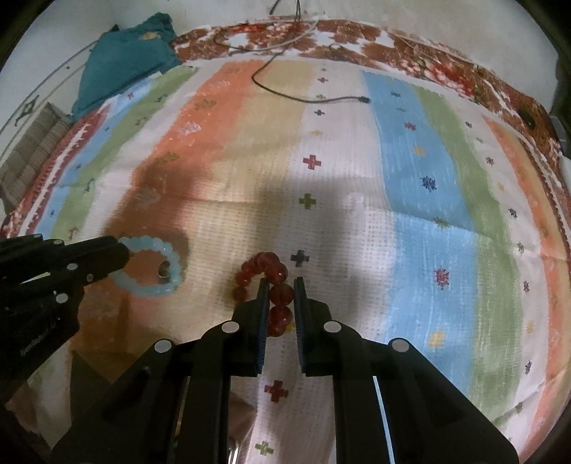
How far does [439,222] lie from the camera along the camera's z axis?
0.19 meters

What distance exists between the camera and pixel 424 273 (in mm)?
169

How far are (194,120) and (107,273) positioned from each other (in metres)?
0.28

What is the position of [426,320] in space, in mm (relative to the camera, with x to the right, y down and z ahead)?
(125, 77, 154)

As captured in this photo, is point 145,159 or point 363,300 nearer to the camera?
point 363,300

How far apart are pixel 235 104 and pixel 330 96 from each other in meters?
0.16

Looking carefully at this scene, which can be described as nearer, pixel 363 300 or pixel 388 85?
pixel 363 300

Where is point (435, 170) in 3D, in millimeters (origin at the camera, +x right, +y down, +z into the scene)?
(197, -83, 228)

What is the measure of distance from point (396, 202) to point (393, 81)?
14.00 inches

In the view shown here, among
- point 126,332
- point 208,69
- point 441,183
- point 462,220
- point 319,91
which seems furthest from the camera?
point 208,69

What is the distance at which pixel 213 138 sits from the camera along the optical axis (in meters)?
0.27

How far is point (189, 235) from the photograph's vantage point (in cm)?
20.4

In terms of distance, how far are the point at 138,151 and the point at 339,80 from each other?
1.226 feet

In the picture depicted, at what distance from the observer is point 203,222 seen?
0.21 metres

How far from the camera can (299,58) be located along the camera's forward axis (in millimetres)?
398

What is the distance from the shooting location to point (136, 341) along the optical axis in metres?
0.15

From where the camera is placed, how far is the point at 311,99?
0.991ft

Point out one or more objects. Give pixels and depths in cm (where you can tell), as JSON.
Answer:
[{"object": "pale blue bracelet", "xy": [156, 268]}, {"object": "striped bedspread", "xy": [357, 171], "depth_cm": 22.9}, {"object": "red bead bracelet", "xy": [276, 296]}]
